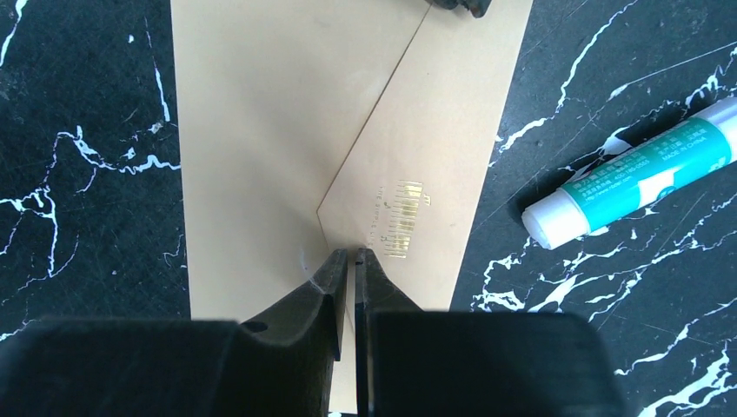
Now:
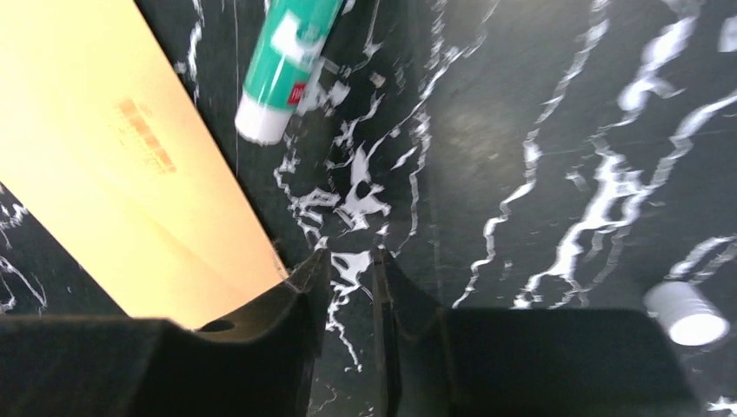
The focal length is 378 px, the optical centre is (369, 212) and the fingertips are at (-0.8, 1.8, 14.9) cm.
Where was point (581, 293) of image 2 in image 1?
out of view
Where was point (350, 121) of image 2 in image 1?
[586, 253]
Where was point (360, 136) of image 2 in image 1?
[584, 267]
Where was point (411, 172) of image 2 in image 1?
[596, 311]
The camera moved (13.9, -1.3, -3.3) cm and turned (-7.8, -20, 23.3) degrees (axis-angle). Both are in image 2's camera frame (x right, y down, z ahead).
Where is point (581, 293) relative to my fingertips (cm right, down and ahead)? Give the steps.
In image 1: out of view, so can't triangulate
Depth by eye: about 18.4 cm
Right of the camera: about 10.5 cm
Down from the camera: about 4.0 cm
Offset = (right, down, depth) - fingertips = (10.5, 4.0, 18.4) - (-0.8, 1.8, 14.9) = (11.3, 2.2, 3.5) cm
Between the fingers? no
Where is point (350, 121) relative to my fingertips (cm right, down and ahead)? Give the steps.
In image 1: (586, 253)
Lens distortion: small
Corrected for the turn = (586, 253) rotated by (7.8, 20, -23.3) degrees = (804, 53)
Parallax in x = 804 - 350 = 454 px
Pixels from centre = 804 - 369 = 435 px
Depth = (focal length * move right - pixels from centre * move ahead) / parallax = (378 * 13.9 - 435 * (-3.3)) / 454 = (5254.2 - (-1435.5)) / 454 = 6689.7 / 454 = 14.7 cm
Right of the camera = (x - centre x) * depth / focal length = (350 - 369) * 14.7 / 378 = -0.7 cm
Down from the camera = (y - centre y) * depth / focal length = (121 - 212) * 14.7 / 378 = -3.5 cm
Offset = (right, down, depth) - fingertips = (-0.7, -3.5, 14.7) - (-0.8, 1.8, 14.9) = (0.1, -5.3, -0.2) cm
Between the fingers? no
